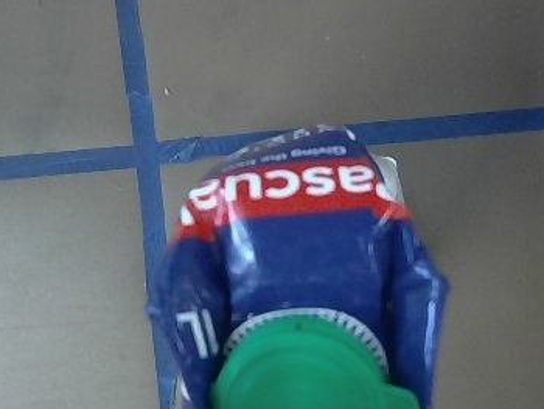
How much deeper does the surface at (16, 118) sit in the image than the surface at (338, 361)?
Answer:
0.180 meters
Range to the surface at (358, 300)?
Answer:
0.141 meters
How far does the camera sit from the surface at (342, 229)?
Answer:
0.144 meters
By how much does the camera's distance to the surface at (526, 381) exceed its distance to the surface at (179, 240)?
Answer:
0.186 meters
How far back from the lens is the surface at (210, 129)?
Answer:
0.312 meters
How far is the surface at (179, 240) located from the surface at (342, 229)?
Answer:
0.034 meters
how far is the surface at (210, 129) from the surface at (358, 300) in real life
Answer:
0.184 meters
